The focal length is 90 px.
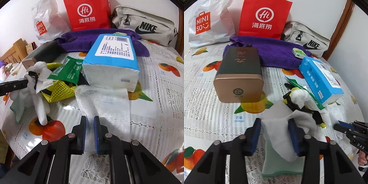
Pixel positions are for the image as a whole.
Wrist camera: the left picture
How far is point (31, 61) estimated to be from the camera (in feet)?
0.630

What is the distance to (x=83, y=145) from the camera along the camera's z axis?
0.067m

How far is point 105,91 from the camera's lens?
15.5cm

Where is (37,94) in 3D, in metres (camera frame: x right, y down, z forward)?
(-0.097, 0.003, 0.134)

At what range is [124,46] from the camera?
146 mm

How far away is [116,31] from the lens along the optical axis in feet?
1.104

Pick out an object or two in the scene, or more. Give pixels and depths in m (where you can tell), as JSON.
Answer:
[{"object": "blue tissue pack", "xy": [110, 59], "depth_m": 0.122}, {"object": "Nike pouch", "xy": [144, 25]}, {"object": "white gauze cloth", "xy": [105, 104], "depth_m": 0.138}, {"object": "fruit-print tablecloth", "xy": [165, 99]}, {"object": "green sachet", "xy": [68, 71], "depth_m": 0.169}]

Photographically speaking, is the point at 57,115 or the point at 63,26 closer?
the point at 57,115

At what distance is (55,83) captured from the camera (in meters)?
0.137

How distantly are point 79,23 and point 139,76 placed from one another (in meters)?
0.457

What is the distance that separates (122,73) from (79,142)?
0.107 meters

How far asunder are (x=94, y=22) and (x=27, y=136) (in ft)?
1.758

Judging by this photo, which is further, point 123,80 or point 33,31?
point 33,31

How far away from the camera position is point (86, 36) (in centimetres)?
37.9

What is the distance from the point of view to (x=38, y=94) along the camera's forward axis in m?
0.135

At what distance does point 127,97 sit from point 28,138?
0.645 ft

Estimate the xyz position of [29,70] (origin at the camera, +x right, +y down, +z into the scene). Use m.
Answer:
(-0.127, -0.045, 0.139)

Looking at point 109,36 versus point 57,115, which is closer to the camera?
point 57,115
